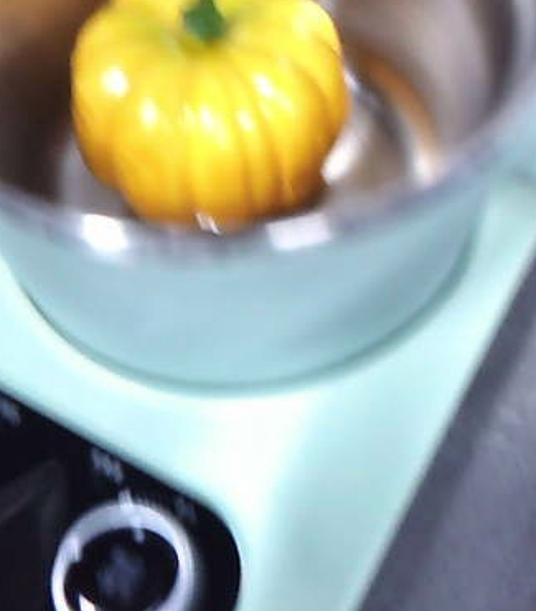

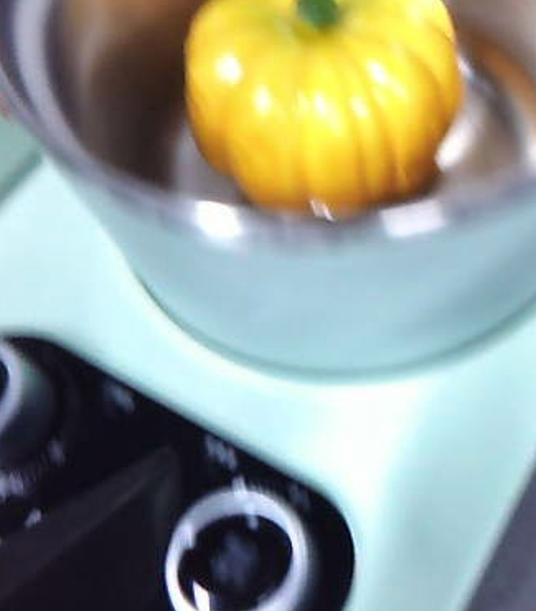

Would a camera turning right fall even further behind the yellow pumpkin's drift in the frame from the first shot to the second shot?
no
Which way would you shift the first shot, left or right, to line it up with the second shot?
right
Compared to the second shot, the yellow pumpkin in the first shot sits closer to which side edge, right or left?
left
